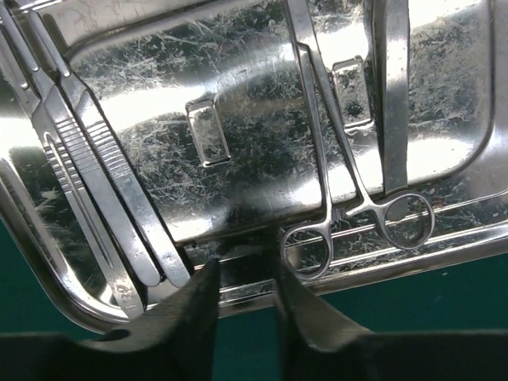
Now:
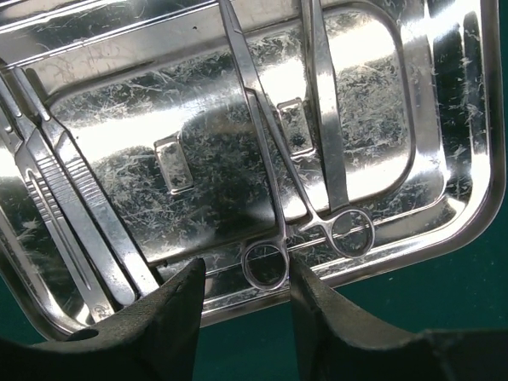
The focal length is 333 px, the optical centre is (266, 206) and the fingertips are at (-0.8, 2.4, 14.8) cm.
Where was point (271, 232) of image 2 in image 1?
[315, 214]
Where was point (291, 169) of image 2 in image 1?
[344, 143]
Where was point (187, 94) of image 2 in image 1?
[228, 49]
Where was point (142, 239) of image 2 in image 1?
[170, 216]
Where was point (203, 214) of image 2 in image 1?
[238, 191]
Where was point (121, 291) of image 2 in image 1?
[145, 271]
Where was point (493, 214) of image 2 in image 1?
out of view
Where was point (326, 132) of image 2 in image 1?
[391, 100]
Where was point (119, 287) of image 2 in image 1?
[144, 267]
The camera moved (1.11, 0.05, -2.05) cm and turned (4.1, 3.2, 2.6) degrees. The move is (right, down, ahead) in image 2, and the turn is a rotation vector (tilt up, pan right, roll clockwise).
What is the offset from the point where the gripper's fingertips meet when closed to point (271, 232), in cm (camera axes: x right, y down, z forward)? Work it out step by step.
In image 1: (315, 214)
Lens distortion: small
Corrected for the turn = (315, 214) rotated by (-4.1, -3.2, -2.6) degrees = (297, 236)
Disparity in x = 297 − 271 = 26 px
Pixels from centre = 297 − 266 = 31 px
Depth = (focal length × move right − pixels from centre × move ahead) / disparity = (333 × 1.11 − 31 × (-2.05)) / 26 = (369.63 − (-63.55)) / 26 = 433.18 / 26 = 16.7 cm
Right of the camera = (x − centre x) × depth / focal length = (271 − 266) × 16.7 / 333 = 0.3 cm
Down from the camera = (y − centre y) × depth / focal length = (232 − 206) × 16.7 / 333 = 1.3 cm
Offset = (right, down, depth) − fingertips = (0.3, 1.3, 16.7) − (-0.8, 2.4, 14.8) = (1.1, -1.1, 1.9) cm
Between the fingers? no
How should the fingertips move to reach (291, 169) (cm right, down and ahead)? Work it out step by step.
In image 1: (344, 143)
Lens distortion: small
Corrected for the turn = (344, 143) rotated by (-4.1, -3.2, -2.6) degrees = (322, 165)
Disparity in x = 322 − 291 = 31 px
Pixels from centre = 322 − 266 = 56 px
Depth = (focal length × move right − pixels from centre × move ahead) / disparity = (333 × 1.11 − 56 × (-2.05)) / 31 = (369.63 − (-114.8)) / 31 = 484.43 / 31 = 15.6 cm
Right of the camera = (x − centre x) × depth / focal length = (291 − 266) × 15.6 / 333 = 1.2 cm
Down from the camera = (y − centre y) × depth / focal length = (169 − 206) × 15.6 / 333 = -1.7 cm
Offset = (right, down, depth) − fingertips = (1.2, -1.7, 15.6) − (-0.8, 2.4, 14.8) = (2.0, -4.1, 0.8) cm
Between the fingers? no
